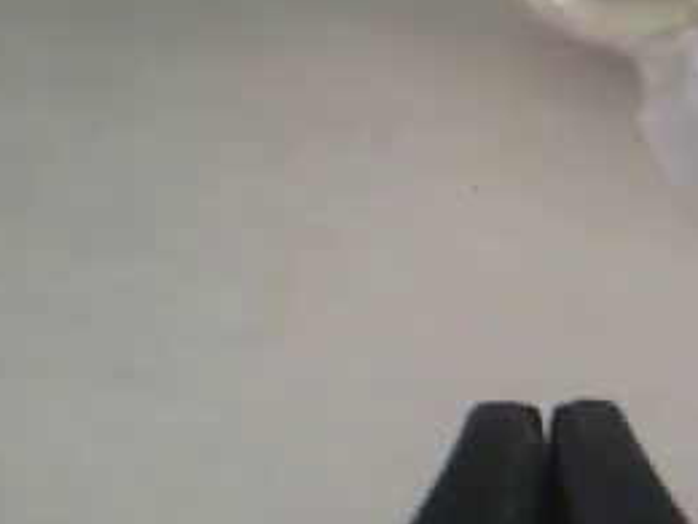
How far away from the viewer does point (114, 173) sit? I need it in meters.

0.397 m

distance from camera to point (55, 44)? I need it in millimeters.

418 mm

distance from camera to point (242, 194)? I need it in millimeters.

386 mm

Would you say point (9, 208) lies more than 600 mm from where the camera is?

no

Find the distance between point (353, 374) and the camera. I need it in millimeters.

361 mm

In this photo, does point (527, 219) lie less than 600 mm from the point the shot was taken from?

yes

